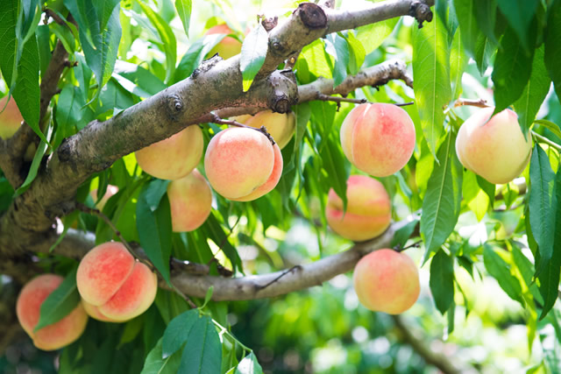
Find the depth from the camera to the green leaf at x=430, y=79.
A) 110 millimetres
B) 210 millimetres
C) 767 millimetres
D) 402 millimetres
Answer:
C
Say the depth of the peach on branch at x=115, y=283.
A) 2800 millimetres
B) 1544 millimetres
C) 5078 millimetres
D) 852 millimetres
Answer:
D
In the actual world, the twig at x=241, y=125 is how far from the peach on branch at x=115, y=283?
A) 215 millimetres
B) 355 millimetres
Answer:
A
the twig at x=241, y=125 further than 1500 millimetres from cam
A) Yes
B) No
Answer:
B
